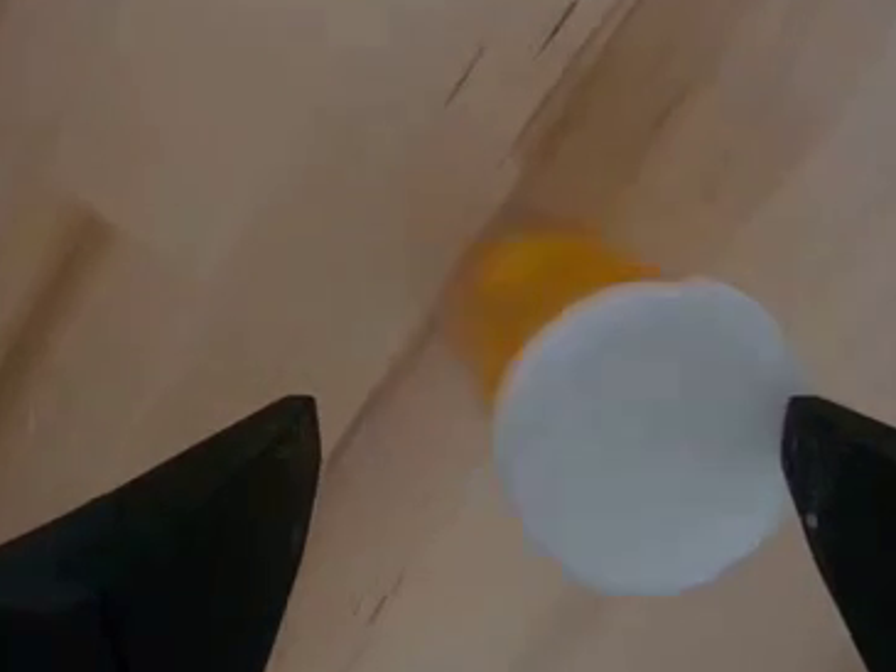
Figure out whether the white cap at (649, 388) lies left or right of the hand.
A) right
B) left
A

